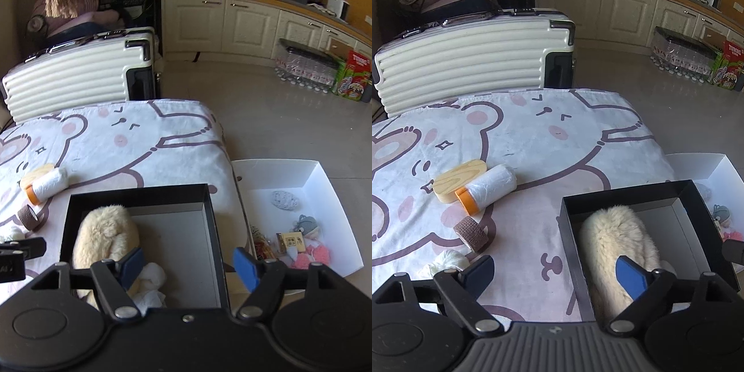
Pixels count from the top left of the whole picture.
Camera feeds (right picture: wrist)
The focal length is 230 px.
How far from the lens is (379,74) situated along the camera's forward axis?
1.179 feet

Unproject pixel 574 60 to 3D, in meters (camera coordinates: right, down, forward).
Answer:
(0.041, -0.321, 0.518)

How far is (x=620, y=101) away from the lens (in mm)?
526

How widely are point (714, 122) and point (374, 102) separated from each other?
4.356ft

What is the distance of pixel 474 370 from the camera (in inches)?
1.49

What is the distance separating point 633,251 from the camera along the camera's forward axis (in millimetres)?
220

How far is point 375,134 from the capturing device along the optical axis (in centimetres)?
42.2

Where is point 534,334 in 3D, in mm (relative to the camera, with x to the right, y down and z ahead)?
(-6, 40, 53)

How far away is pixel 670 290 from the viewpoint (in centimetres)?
7.6

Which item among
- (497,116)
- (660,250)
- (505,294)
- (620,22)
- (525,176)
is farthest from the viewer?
(620,22)

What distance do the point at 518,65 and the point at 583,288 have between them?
47.1cm

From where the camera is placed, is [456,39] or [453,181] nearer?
[453,181]

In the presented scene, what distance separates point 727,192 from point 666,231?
414 mm

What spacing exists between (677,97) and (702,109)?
0.493ft

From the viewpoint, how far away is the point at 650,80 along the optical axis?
1.045 m

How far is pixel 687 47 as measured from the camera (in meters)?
0.987

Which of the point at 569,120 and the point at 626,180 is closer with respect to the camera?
the point at 626,180
